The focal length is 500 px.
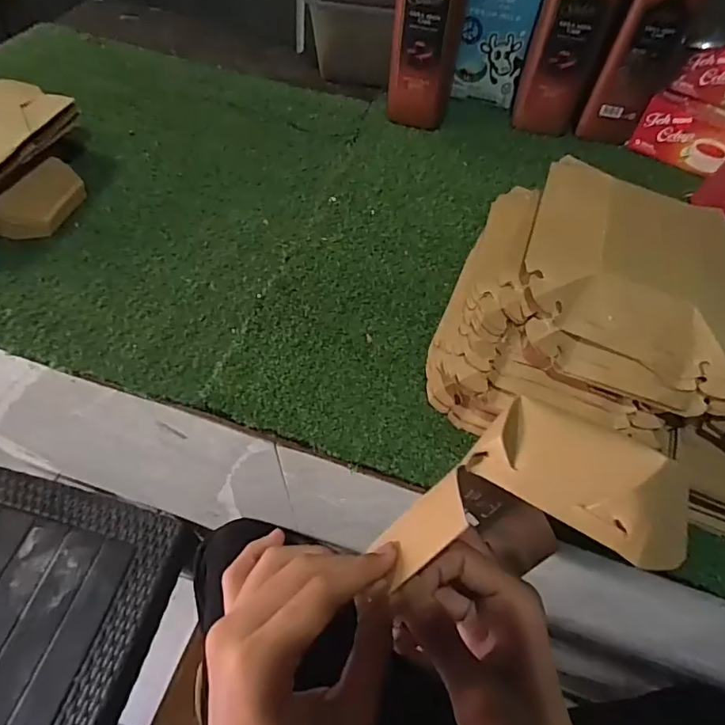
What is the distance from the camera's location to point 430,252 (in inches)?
20.46

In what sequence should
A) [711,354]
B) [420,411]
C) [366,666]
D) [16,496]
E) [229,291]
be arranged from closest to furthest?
[366,666], [711,354], [420,411], [229,291], [16,496]

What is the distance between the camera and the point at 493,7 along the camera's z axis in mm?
580

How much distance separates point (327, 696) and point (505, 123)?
2.180 feet

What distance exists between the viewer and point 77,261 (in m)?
0.490

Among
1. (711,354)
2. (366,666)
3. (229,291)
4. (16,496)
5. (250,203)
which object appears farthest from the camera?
(16,496)

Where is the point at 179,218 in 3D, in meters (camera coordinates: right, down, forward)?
(-0.198, -0.156, 0.535)

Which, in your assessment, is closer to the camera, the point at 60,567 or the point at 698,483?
the point at 698,483

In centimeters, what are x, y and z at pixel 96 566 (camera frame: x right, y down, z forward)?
(-46.1, 35.1, 88.3)

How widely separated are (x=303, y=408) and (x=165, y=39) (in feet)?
2.130

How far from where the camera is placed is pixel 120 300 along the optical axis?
0.465 meters

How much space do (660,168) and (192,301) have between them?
1.900ft

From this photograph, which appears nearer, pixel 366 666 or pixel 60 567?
pixel 366 666

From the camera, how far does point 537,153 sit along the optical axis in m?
0.612

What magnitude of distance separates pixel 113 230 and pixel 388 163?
1.046 ft

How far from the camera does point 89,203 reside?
1.751 feet

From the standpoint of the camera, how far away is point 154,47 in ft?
2.319

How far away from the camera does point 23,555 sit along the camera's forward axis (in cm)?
88.0

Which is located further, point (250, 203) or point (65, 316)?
point (250, 203)

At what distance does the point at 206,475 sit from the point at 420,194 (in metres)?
0.747

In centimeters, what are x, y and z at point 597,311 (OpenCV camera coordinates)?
(16.2, -3.6, 34.5)

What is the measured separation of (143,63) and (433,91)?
413 mm

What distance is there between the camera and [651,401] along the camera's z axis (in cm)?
34.5
